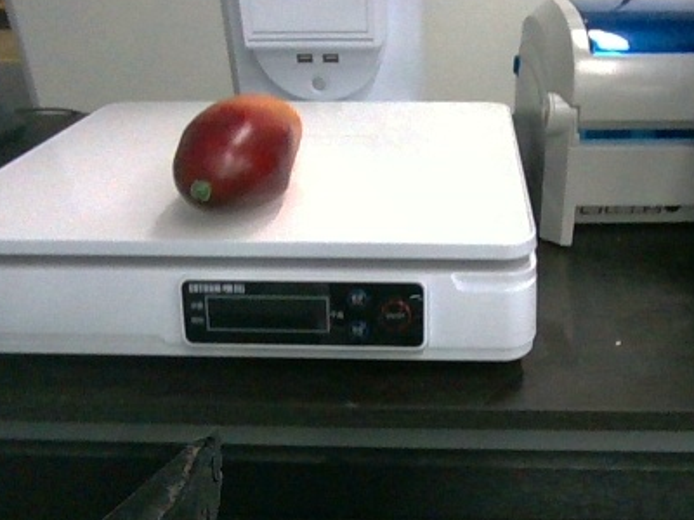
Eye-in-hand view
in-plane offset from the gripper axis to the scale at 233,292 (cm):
left by 12.1; down by 11.6
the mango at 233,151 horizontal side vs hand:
left
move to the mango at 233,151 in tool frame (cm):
left by 11.8; down by 4.7; forward by 27.8
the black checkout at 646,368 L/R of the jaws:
right
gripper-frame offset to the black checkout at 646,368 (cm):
right by 11.6; down by 17.8; forward by 26.9
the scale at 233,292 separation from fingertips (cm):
30.2
